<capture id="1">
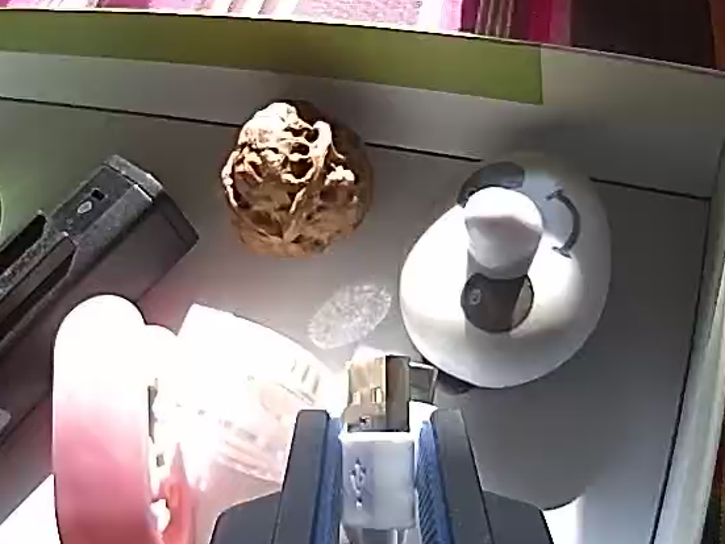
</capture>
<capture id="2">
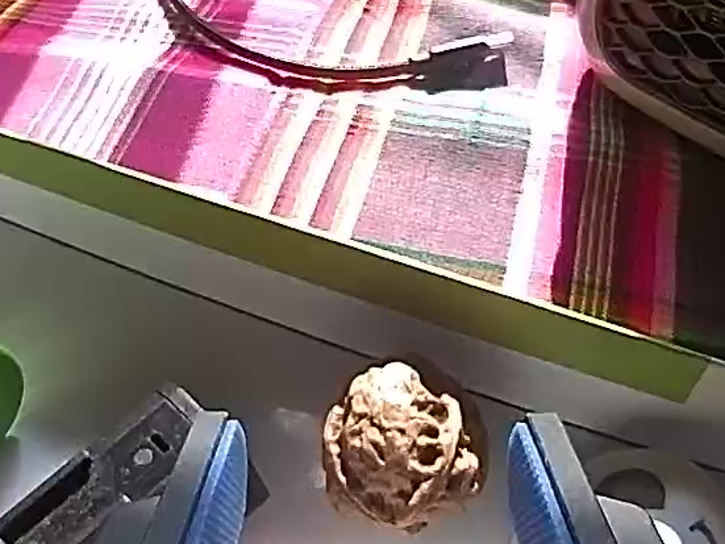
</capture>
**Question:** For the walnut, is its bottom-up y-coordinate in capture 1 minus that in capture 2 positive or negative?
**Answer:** positive

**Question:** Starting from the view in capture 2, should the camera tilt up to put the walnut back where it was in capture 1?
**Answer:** no

